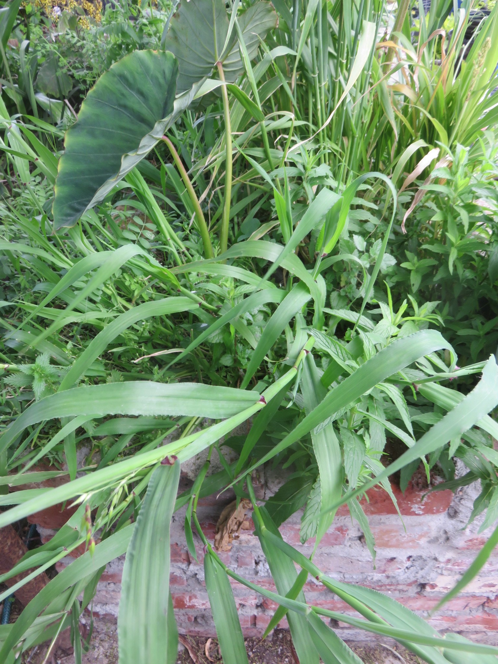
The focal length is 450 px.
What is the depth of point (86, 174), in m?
0.716
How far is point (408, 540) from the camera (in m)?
0.957
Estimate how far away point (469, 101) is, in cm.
90.0
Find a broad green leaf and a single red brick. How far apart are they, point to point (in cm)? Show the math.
Broad green leaf: at (363, 382), depth ≈ 53.4 cm
Single red brick: at (404, 501), depth ≈ 90.1 cm
Gap in the image plane ≈ 32.7 cm
Depth gap = 90.1 − 53.4 = 36.7 cm
Distance = √(gap in the image plane² + depth gap²) = √(32.7² + 36.7²) = 49.2 cm
